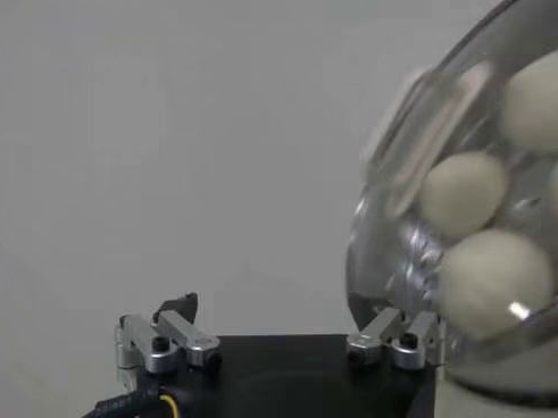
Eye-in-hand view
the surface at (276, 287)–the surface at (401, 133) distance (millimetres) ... 329
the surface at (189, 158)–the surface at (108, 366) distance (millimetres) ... 371
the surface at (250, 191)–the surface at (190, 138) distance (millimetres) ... 122
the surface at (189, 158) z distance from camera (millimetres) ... 562
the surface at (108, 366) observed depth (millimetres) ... 597
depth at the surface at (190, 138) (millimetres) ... 558
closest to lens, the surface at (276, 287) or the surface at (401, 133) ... surface at (401, 133)
